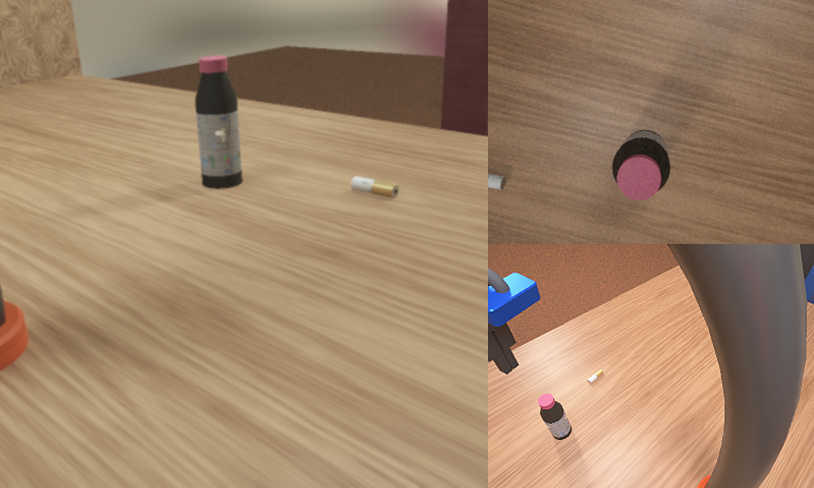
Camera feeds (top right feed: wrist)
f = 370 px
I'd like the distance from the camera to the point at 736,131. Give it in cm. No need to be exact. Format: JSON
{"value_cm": 38}
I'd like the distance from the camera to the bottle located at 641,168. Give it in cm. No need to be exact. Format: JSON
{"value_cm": 25}
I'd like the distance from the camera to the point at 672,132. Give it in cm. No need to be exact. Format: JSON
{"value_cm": 38}
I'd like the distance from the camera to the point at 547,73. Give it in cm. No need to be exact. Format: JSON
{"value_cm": 38}
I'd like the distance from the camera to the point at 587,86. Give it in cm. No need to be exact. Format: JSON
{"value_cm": 38}
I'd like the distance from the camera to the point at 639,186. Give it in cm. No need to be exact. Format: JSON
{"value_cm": 25}
